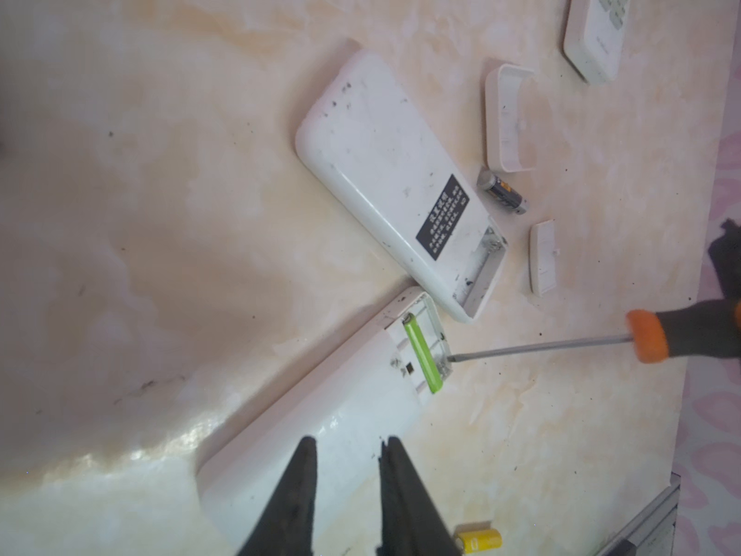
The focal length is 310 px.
Reading the image from its top edge downward, does the white remote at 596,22 come before the green battery at 413,332? -> yes
Drawing a vertical line through the white remote, how many of the green battery at 413,332 and the white remote lie strictly to its left in the picture: one or none? -> one
If the image's left-right axis were reversed, which side of the white remote would the green battery at 413,332 be on: right or left? -> right
